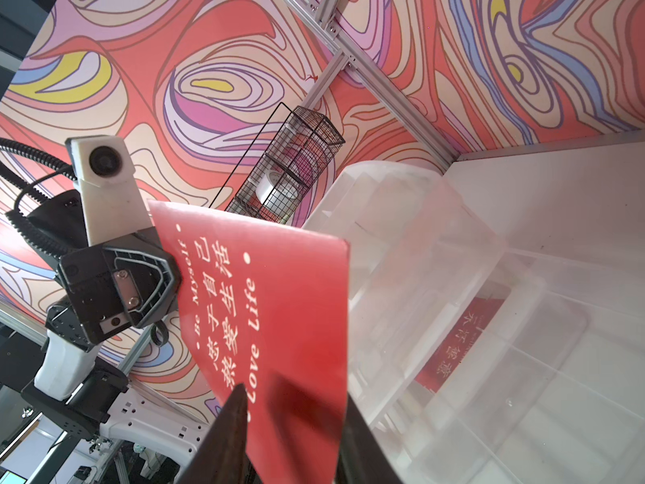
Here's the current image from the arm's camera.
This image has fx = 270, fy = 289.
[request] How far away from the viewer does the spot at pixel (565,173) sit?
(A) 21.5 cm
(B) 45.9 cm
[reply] B
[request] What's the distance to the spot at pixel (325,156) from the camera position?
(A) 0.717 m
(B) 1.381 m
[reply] A
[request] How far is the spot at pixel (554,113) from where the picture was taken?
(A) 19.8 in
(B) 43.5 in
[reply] A
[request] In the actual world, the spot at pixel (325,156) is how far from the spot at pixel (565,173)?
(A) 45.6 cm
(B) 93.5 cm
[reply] A
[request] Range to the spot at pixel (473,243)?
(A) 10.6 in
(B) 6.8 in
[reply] A
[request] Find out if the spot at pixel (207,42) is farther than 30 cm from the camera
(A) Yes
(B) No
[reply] A
